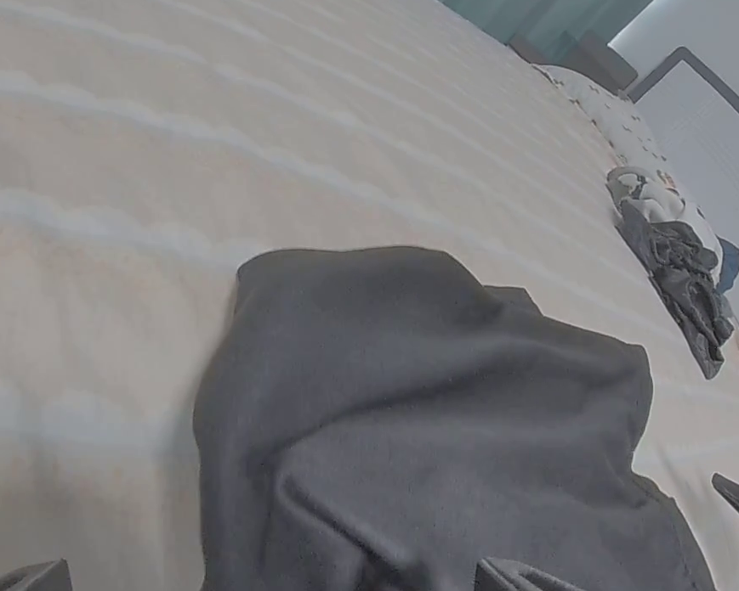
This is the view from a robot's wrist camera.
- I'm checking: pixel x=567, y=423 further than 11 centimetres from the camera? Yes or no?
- Yes
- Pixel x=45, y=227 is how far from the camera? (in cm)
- Approximately 12.8 centimetres
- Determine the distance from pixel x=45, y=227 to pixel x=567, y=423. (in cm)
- Approximately 26.2 centimetres
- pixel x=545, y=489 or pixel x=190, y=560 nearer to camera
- Pixel x=190, y=560
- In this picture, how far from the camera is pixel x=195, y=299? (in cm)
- Approximately 15.0 centimetres
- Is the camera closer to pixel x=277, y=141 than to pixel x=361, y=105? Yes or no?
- Yes
